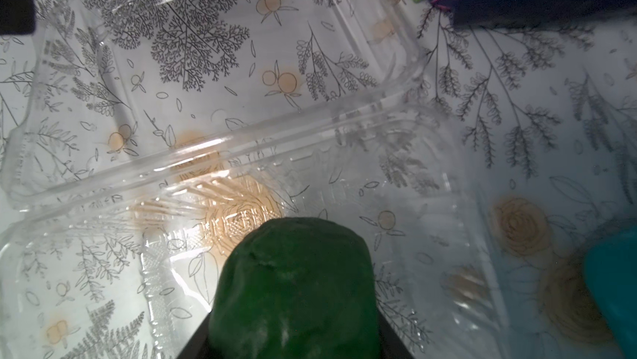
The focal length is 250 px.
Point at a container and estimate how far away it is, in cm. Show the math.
Position in the image: (145, 173)
Edges: (1, 174), (465, 175)
Size in the image = √((465 − 1)² + (175 − 174)²) = 464 px
Physical size ≈ 27.1 cm
Distance = focal length × physical size ÷ size in the image = 250 × 27.1 ÷ 464 = 14.6 cm
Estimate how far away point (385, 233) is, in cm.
13.0
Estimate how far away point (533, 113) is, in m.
0.129
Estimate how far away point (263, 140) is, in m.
0.141
